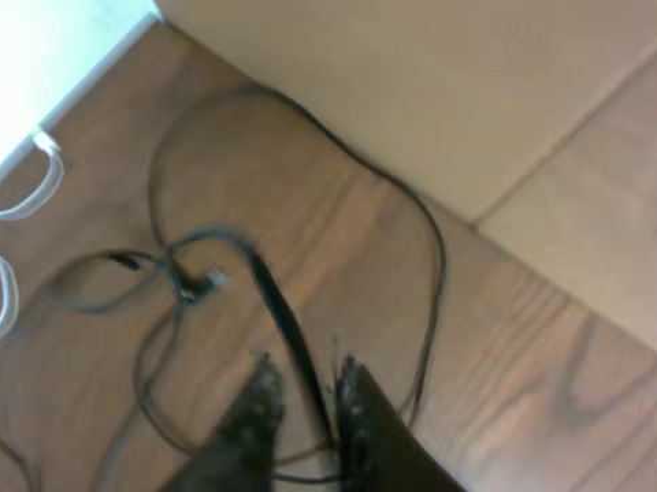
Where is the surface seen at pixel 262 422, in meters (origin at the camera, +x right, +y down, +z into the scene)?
(-0.011, 0.029, 0.072)

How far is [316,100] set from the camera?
41.0 centimetres

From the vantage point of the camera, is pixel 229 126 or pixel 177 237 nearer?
pixel 177 237

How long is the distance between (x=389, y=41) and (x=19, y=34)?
328 millimetres

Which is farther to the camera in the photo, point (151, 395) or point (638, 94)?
point (151, 395)

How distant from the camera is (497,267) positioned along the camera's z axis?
40.5cm

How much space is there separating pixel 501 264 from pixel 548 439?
147 mm

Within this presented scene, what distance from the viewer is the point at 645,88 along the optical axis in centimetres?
20.1

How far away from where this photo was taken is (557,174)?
0.938ft

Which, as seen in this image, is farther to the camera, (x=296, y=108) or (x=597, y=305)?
(x=296, y=108)

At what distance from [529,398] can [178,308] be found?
1.019 feet

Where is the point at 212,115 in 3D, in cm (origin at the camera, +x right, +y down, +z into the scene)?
(-11.8, -13.4, 44.6)

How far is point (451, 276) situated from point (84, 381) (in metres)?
0.340

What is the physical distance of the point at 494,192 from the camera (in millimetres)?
349

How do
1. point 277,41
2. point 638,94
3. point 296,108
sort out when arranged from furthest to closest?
point 296,108 > point 277,41 > point 638,94

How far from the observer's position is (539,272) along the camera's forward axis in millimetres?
405

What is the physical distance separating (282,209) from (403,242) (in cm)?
11.6

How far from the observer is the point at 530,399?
377 mm

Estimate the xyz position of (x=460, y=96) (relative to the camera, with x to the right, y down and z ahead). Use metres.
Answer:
(0.082, -0.093, 0.281)

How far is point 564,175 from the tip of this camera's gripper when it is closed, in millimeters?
254

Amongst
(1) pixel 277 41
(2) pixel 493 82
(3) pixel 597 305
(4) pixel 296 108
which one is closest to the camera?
(2) pixel 493 82

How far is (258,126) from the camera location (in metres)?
0.442

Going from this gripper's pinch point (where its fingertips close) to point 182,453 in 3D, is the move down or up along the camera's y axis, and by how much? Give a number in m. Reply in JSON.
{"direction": "down", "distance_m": 0.141}

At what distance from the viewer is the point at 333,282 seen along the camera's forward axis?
402 millimetres

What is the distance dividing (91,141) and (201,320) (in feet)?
0.730

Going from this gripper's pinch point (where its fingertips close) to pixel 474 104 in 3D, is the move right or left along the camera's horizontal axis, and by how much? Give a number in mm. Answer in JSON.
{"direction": "right", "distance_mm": 96}

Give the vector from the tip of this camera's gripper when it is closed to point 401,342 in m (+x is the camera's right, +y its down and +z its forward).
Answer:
(0.069, 0.049, 0.294)
